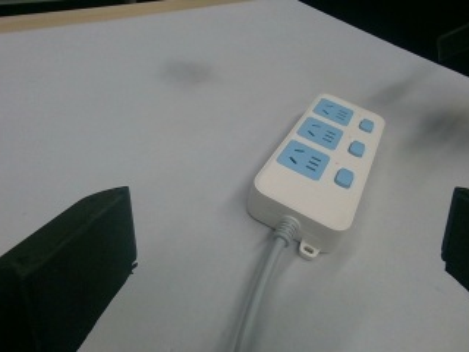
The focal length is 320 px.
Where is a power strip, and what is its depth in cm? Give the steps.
Location: (312, 176)
Edges: (283, 142), (359, 200)
Size in pixels = √((359 − 283)² + (200 − 142)²) = 96 px
True size ≈ 7.2 cm
Depth = focal length × true size / size in pixels = 320 × 7.2 / 96 = 24.0 cm
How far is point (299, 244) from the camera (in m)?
0.222
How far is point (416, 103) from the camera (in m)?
0.411
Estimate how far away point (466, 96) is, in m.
0.459
